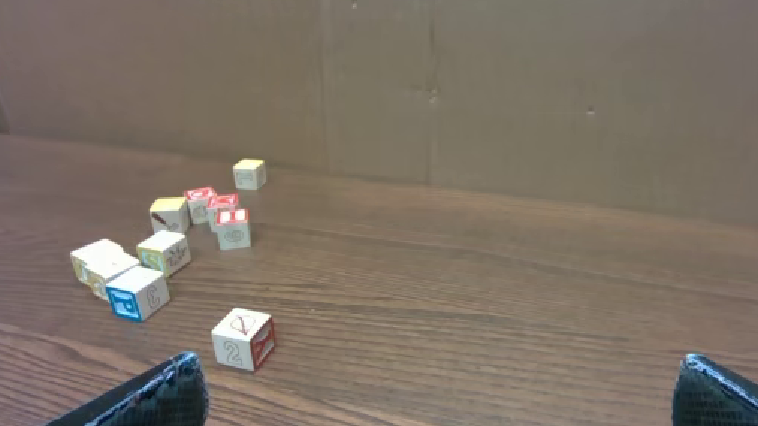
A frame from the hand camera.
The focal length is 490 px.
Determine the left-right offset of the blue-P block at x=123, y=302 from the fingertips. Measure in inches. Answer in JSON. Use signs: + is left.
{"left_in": 9.9}
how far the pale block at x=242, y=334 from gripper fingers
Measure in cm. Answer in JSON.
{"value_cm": 28.1}
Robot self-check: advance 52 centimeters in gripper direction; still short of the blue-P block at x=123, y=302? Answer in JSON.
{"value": false}
